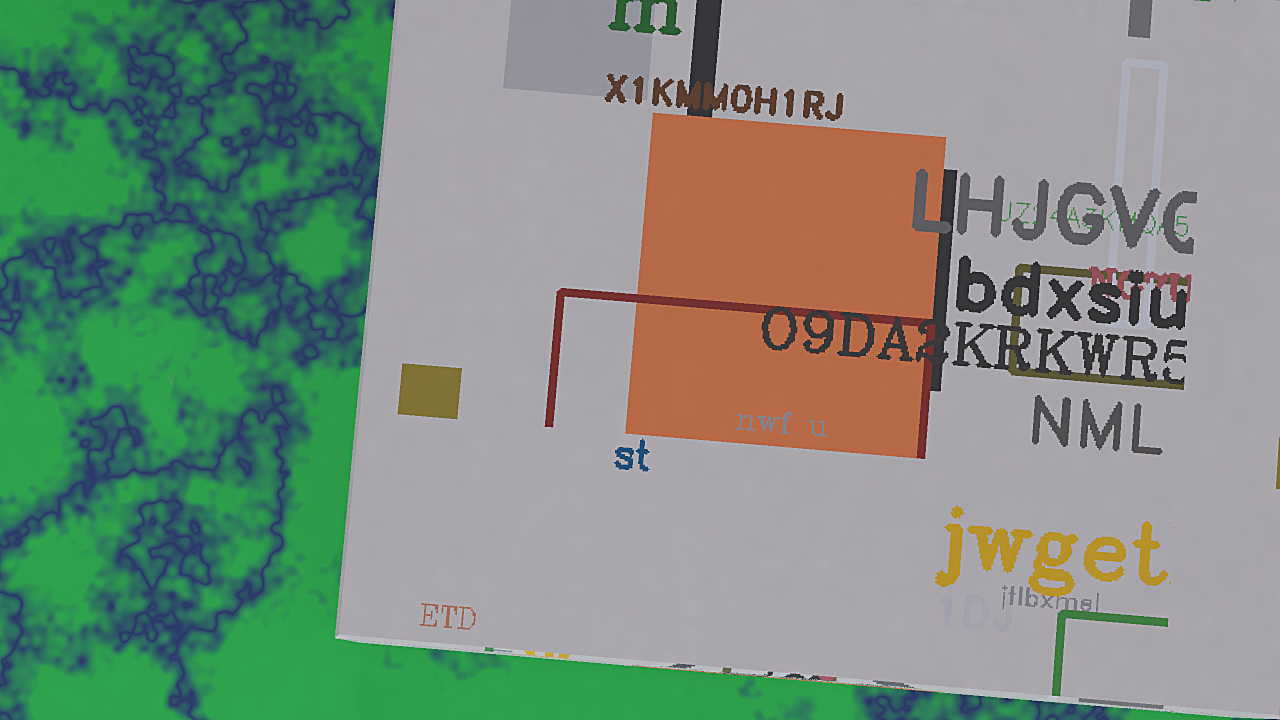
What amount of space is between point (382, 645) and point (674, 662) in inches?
3.41

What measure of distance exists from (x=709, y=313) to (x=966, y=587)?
3.02 inches

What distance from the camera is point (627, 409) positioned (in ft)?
2.137

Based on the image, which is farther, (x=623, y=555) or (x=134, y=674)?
(x=134, y=674)

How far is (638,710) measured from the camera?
2.306ft

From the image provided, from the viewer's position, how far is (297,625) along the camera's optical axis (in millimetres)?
705

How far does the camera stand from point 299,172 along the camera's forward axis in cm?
71.5

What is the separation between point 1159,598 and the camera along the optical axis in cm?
64.7

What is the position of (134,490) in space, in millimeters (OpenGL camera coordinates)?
(-113, -29, -708)

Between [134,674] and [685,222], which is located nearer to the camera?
[685,222]

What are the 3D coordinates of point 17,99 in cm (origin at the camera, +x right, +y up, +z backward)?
(-14.1, 5.9, -71.7)

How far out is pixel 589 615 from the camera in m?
0.647

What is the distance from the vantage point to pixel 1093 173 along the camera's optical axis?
656 mm

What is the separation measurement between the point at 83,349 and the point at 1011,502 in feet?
0.696

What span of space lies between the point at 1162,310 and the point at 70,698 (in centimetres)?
25.4

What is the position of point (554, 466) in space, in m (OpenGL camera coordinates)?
(-0.018, -0.022, -0.650)

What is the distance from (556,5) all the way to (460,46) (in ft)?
0.071

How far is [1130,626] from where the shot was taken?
647mm

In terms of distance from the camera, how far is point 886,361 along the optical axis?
65.2 centimetres

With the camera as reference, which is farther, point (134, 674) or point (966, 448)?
point (134, 674)

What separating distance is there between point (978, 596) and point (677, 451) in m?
0.068
